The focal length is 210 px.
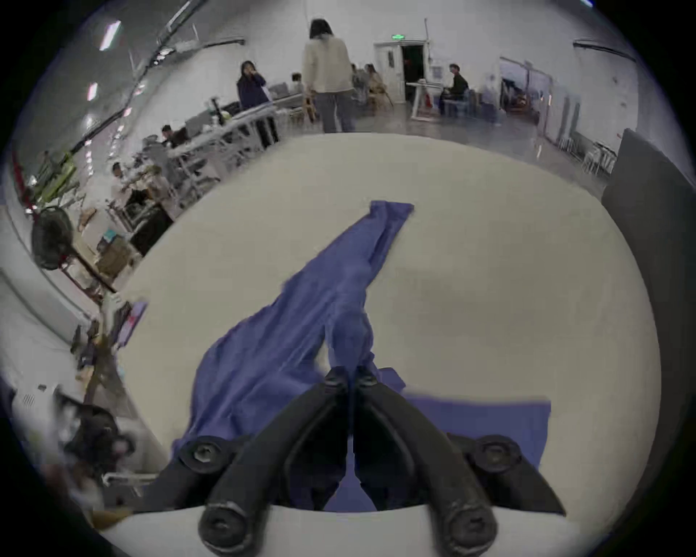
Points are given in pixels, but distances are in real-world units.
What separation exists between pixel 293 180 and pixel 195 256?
439mm

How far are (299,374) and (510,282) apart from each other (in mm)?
408

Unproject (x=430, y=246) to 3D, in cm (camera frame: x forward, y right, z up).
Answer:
(41.1, 17.3, 6.7)

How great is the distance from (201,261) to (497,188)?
3.148 feet

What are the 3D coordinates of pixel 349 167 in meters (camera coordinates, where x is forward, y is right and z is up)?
(0.698, 0.006, 0.413)

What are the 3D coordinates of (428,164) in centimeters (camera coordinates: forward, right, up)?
(65.3, 29.8, 42.2)

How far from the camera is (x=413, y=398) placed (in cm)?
25.2

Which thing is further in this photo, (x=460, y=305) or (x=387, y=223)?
(x=387, y=223)

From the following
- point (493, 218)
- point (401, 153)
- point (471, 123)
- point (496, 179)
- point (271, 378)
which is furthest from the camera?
point (471, 123)

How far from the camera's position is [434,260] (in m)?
0.39

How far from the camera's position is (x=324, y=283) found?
388 mm

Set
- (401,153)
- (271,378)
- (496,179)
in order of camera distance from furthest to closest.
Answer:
1. (401,153)
2. (496,179)
3. (271,378)

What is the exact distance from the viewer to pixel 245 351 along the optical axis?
326mm

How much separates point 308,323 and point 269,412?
0.17 metres

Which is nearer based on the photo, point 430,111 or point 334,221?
point 334,221

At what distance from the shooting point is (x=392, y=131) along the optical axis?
2.57 metres

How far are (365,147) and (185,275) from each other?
0.89 m

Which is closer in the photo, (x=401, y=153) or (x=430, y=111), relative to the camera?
(x=401, y=153)

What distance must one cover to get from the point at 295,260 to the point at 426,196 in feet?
1.29

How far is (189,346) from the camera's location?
347 millimetres

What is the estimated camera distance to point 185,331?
0.37 meters

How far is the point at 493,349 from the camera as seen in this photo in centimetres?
26.6

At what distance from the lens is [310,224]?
0.51 meters
